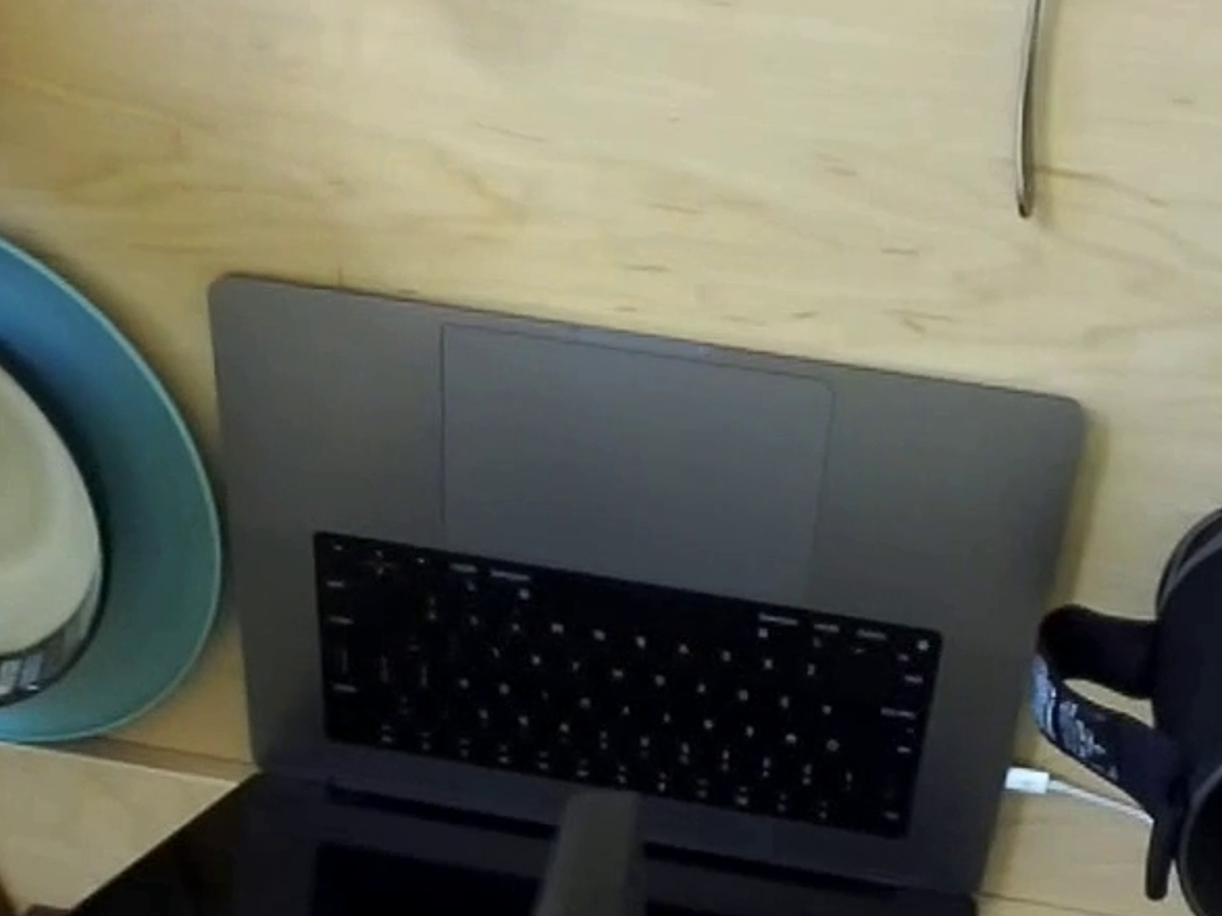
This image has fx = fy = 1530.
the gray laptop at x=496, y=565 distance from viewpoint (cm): 66.4
